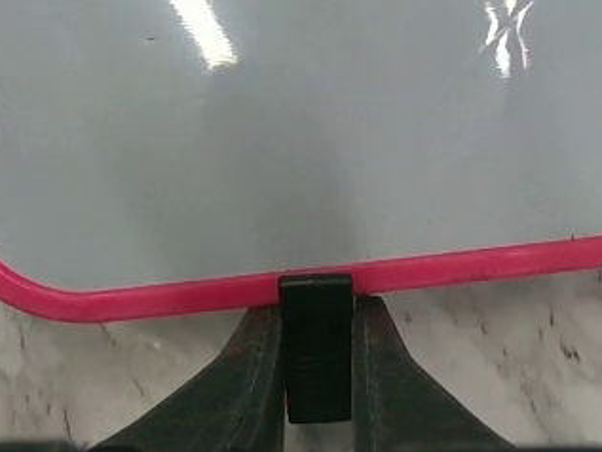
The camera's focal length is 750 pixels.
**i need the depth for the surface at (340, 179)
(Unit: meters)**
0.129 meters

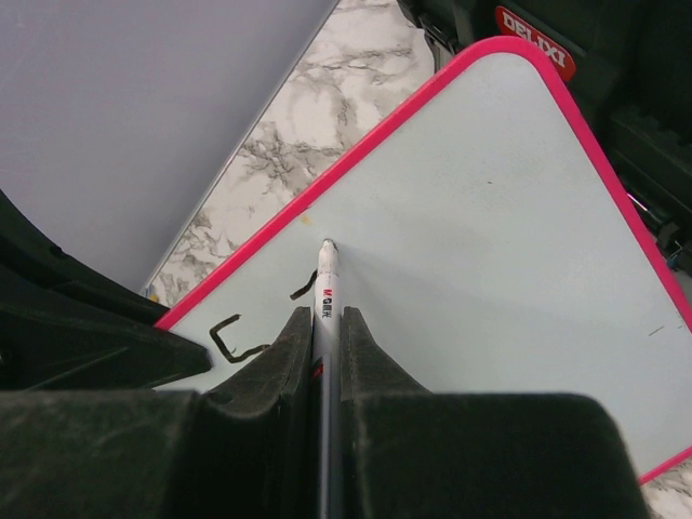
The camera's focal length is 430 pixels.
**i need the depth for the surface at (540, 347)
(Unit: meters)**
0.218 meters

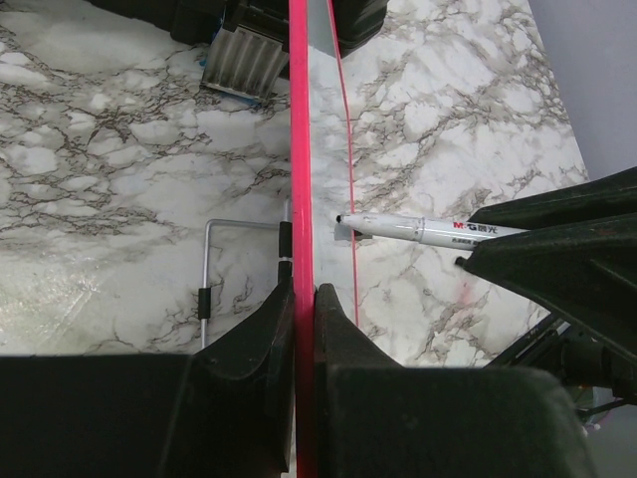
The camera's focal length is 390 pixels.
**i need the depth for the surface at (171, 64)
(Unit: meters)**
0.357 meters

